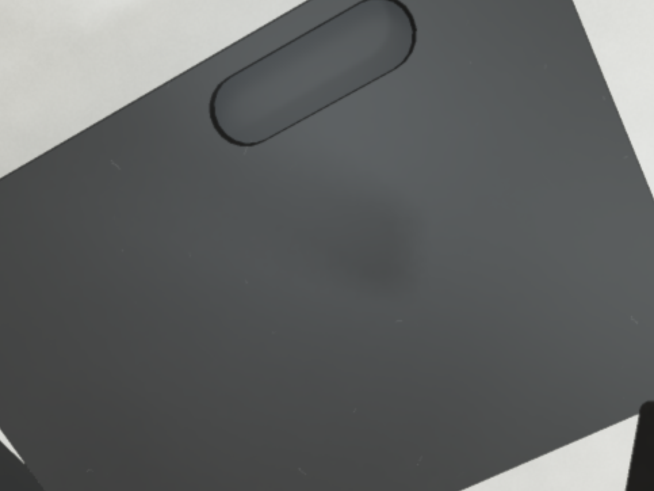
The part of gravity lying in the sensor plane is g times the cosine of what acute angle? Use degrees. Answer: 75
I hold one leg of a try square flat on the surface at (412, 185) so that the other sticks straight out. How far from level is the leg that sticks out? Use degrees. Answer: 90
